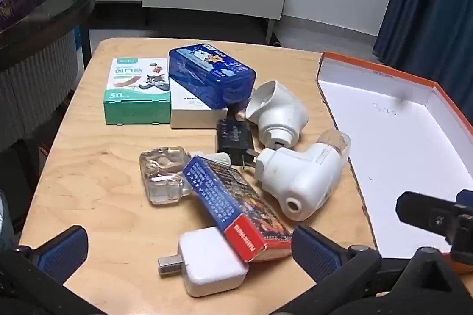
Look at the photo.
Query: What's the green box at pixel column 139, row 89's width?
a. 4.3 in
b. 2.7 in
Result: b.
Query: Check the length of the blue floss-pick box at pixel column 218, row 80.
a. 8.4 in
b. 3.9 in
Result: b.
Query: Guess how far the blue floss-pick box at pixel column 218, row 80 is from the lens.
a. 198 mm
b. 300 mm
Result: b.
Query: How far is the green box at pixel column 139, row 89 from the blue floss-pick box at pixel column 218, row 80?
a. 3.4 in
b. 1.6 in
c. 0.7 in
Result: a.
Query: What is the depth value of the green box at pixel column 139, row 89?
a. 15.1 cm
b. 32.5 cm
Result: b.
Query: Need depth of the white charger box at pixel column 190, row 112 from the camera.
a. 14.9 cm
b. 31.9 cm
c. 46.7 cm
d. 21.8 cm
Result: b.
